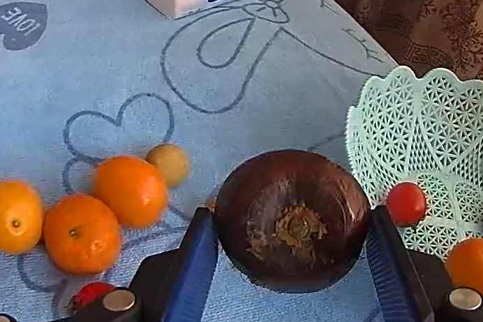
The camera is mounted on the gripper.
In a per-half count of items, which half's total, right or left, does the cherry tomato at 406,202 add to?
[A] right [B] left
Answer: A
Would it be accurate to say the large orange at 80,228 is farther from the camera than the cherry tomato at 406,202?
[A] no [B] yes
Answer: A
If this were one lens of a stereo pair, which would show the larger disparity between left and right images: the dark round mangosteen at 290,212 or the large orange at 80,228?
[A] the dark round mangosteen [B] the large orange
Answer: A
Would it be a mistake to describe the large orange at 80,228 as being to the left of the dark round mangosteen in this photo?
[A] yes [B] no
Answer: B
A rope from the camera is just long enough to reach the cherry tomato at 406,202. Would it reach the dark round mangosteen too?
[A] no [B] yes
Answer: B
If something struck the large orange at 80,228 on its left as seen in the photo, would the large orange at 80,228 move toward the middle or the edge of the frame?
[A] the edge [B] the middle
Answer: B
